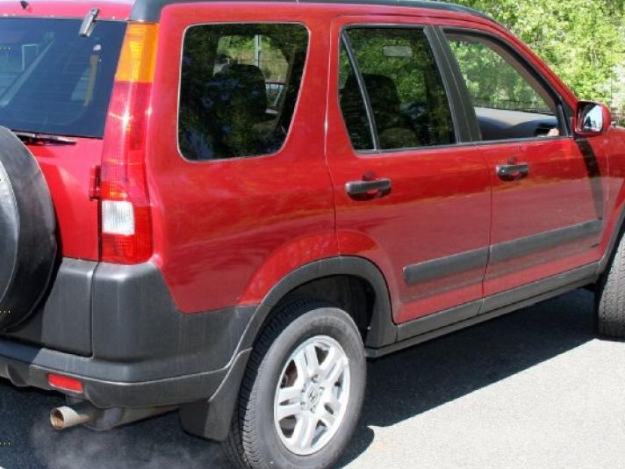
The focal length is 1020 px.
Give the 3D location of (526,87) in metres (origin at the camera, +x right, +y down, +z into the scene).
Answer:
(1.16, -0.80, 5.56)

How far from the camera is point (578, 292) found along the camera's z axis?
7695 mm

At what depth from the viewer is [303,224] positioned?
395 cm

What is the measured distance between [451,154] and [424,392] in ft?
4.47

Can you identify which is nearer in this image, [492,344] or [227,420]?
[227,420]

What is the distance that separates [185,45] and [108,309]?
99 cm

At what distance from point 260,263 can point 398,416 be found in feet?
5.24

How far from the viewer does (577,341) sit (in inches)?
254

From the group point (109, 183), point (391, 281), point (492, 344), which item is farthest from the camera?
point (492, 344)

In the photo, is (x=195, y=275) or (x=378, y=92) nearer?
(x=195, y=275)

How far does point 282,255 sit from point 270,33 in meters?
0.90

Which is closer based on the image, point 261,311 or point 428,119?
point 261,311

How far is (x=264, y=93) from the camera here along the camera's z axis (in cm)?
398

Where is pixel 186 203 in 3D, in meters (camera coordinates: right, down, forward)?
(-0.44, -0.11, 3.53)

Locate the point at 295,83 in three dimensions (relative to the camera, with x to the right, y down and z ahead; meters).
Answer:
(-0.07, -0.60, 4.08)

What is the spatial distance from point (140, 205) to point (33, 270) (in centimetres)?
44

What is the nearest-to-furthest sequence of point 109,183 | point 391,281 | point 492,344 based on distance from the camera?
point 109,183 < point 391,281 < point 492,344

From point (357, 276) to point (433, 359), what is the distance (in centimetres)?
186

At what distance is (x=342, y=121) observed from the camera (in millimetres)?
4228

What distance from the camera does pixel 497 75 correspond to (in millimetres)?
5663

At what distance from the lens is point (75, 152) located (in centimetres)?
354

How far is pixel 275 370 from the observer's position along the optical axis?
13.0ft

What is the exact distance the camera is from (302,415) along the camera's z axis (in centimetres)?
419
